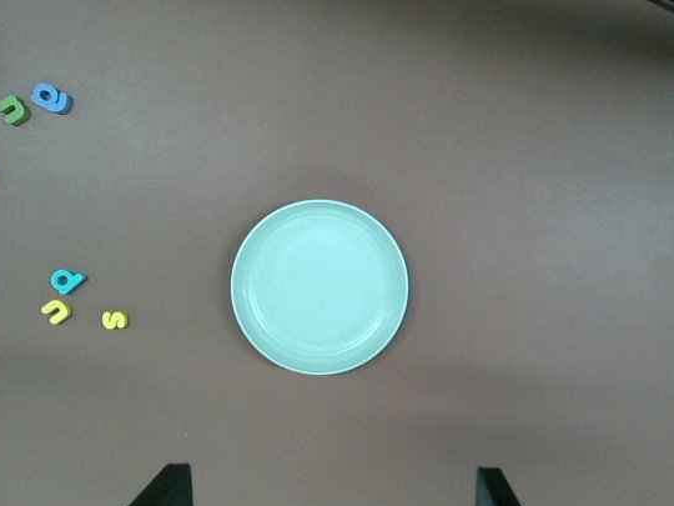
Would a move to the left bring the gripper in line with the blue plate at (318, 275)? Return a boolean. Answer: True
How far is it, along the gripper's heading, from the fingertips to the blue plate? Answer: Looks like 406 millimetres.
